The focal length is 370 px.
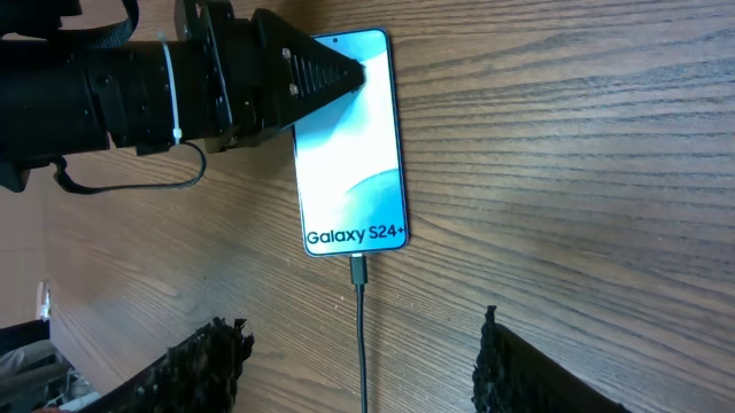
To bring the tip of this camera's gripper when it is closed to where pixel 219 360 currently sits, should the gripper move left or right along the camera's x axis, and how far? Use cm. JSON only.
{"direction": "left", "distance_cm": 3.1}

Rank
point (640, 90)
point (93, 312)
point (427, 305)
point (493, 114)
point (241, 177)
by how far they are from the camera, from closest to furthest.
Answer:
point (640, 90)
point (493, 114)
point (427, 305)
point (241, 177)
point (93, 312)

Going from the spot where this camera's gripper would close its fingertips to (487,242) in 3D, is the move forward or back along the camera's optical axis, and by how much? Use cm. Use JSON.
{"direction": "forward", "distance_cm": 14.5}

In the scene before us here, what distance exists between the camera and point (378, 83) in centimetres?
26.2

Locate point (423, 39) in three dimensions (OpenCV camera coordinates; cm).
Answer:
(4.0, -11.3, 25.3)

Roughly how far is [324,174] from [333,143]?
24 mm

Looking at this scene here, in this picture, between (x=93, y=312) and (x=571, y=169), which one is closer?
(x=571, y=169)

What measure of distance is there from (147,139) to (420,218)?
0.17 meters

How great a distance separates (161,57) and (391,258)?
19.3cm

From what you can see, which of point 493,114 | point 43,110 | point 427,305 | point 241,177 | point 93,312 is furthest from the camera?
point 93,312

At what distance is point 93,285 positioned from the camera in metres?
0.59

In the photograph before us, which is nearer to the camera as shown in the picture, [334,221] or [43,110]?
[43,110]

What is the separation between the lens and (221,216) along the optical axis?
0.39m

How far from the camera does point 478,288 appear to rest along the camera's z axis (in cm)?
24.5

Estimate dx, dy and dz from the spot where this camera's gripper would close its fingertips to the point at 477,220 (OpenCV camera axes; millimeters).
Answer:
(73, -24, 147)

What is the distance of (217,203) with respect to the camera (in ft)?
1.29

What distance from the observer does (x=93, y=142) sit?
0.19 meters

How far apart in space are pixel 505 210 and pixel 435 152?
60 millimetres

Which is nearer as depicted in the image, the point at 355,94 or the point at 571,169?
the point at 571,169

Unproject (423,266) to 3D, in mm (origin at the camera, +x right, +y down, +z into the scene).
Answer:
(42, 44, 266)

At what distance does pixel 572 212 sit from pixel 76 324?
78.2 cm

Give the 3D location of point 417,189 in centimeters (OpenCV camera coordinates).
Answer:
(3.8, -1.1, 26.4)

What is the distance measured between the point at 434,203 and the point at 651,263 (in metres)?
0.12

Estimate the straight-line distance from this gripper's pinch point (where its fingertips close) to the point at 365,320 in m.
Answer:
0.21

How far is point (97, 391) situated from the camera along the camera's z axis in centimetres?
61.7

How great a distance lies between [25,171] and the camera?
0.19 meters

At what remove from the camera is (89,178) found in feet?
1.86
